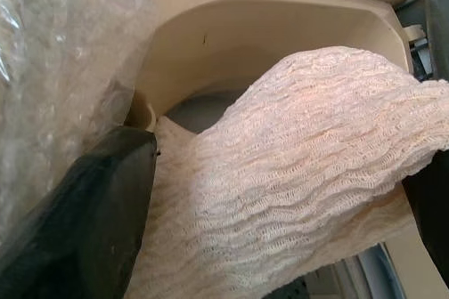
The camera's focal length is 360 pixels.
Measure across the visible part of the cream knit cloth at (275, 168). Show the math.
Physical size ≈ 5.3 cm
Edges: (238, 99), (327, 263)
Size in pixels = √((327 − 238)² + (263 − 99)²) = 187 px
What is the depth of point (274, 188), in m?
0.086
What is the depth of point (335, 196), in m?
0.082
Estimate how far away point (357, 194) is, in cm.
8.0
